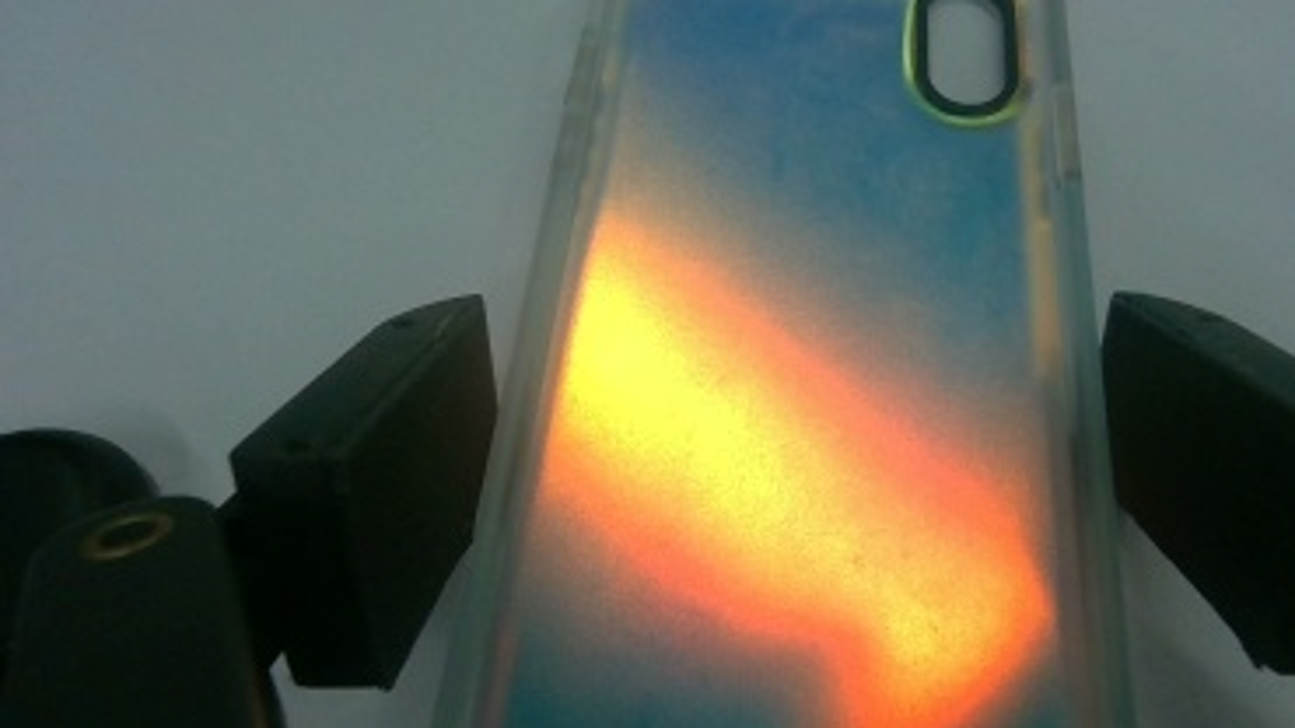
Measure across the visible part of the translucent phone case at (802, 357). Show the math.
Actual size ≈ 6.8 cm
Edges: (516, 357), (1097, 357)
Size in the image = 1097 - 516 = 581 px
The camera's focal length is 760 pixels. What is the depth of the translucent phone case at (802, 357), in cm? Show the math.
Depth = focal length × actual size / size in the image = 760 × 6.8 / 581 = 8.9 cm
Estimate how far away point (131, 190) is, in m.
0.116
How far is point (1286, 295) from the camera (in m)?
0.110
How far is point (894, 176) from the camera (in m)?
0.096
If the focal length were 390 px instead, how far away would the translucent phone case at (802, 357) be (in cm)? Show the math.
Depth = focal length × actual size / size in the image = 390 × 6.8 / 581 = 4.6 cm
